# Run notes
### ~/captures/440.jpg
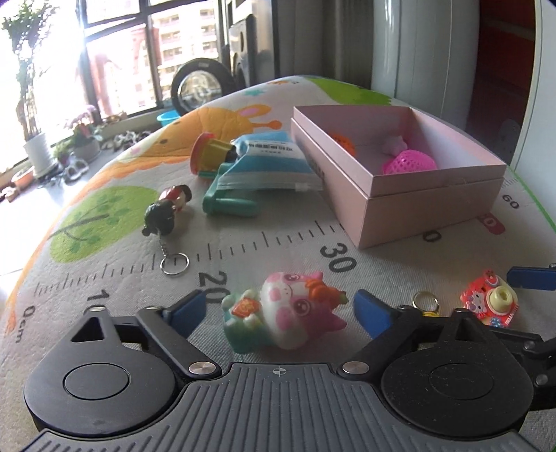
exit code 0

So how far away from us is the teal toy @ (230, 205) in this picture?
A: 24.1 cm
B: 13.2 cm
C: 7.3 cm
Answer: A
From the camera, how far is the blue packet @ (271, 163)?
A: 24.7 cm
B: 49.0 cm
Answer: A
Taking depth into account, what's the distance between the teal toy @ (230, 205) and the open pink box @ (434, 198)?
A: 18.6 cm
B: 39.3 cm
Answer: A
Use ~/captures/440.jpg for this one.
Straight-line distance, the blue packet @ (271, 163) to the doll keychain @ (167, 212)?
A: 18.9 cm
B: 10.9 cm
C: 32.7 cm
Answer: B
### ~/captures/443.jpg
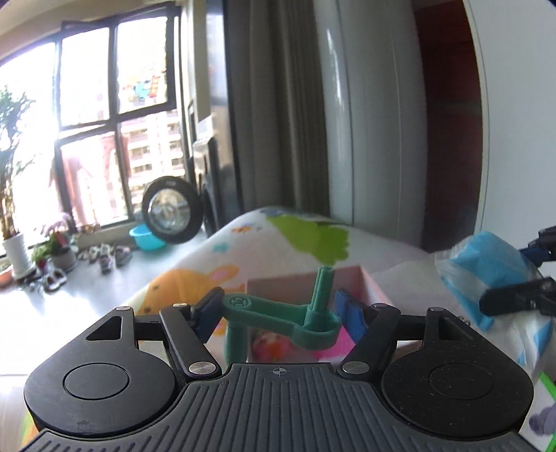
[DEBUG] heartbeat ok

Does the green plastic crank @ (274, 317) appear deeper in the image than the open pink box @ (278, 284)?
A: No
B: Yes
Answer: A
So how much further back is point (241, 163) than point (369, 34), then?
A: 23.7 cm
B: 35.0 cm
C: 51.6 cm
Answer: B
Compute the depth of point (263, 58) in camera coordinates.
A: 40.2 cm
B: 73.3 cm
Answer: B
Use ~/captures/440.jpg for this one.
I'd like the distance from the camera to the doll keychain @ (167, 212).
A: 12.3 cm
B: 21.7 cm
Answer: B
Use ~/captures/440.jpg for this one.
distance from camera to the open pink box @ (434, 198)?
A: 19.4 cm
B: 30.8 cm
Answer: A
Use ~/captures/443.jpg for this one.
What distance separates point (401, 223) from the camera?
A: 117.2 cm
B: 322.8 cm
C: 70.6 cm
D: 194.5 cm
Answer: C
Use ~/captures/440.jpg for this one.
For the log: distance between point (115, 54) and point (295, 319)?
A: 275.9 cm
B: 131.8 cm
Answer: A
